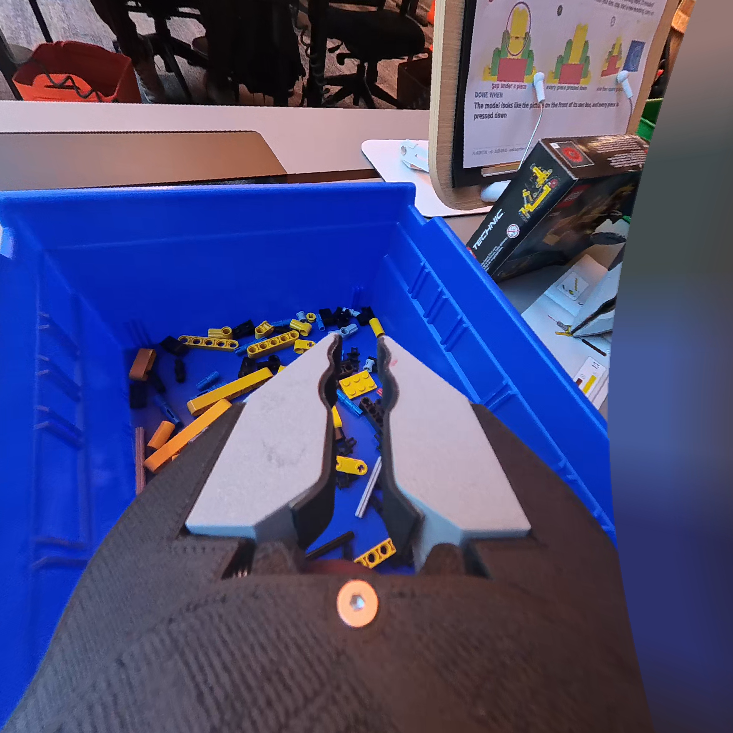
Between the surface at x=600, y=291 and the surface at x=105, y=357, the distance is 39.6 cm.
Going straight from the surface at x=500, y=120 to the surface at x=498, y=118 covers 0.3 cm.
Looking through the camera, the surface at x=500, y=120 is about 29.1 cm away.
Between the surface at x=125, y=486 and the surface at x=263, y=499, the distance is 14.4 cm.
The range from the camera to the surface at x=468, y=345 is 20.0 cm.
The surface at x=105, y=357 lies at roughly 19.1 cm from the camera.
In this image, the depth of the surface at x=263, y=499 is roughly 6.8 cm.
